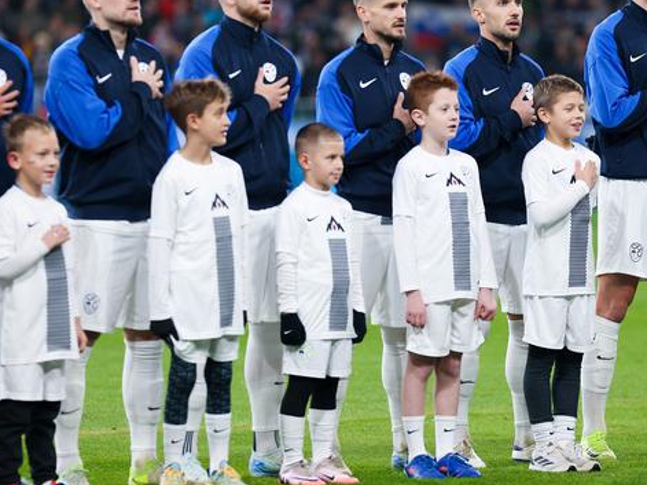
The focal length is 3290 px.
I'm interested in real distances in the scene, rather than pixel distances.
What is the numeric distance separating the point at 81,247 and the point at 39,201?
1.02 meters

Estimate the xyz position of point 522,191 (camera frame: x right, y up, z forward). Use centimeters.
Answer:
(106, 27, 1755)

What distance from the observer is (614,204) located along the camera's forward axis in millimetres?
18206

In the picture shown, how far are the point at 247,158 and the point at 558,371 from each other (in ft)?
6.30

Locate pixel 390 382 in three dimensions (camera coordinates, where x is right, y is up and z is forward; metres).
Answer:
(0.36, -0.75, 17.54)

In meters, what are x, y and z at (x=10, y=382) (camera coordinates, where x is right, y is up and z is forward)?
(-1.40, -0.63, 14.70)

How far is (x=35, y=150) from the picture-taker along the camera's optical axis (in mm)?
14859

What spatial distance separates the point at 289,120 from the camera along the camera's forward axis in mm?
17388

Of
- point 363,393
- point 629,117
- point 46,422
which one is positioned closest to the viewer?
point 46,422

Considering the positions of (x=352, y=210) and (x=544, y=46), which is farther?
(x=544, y=46)

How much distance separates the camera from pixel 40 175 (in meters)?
14.9

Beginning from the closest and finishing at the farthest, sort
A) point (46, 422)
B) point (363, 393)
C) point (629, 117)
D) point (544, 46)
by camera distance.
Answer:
point (46, 422), point (629, 117), point (363, 393), point (544, 46)

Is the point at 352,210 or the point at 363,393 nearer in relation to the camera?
the point at 352,210

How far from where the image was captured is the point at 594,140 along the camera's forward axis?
18.7 meters

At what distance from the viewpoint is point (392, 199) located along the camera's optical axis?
17122mm

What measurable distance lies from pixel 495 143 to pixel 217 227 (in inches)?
97.4

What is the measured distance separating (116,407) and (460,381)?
439 centimetres

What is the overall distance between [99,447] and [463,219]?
11.1 feet

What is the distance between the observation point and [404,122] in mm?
17040

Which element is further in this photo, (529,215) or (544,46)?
(544,46)

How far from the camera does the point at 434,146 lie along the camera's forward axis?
16.5m

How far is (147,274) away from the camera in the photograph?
53.0ft

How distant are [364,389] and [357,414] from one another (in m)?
1.94
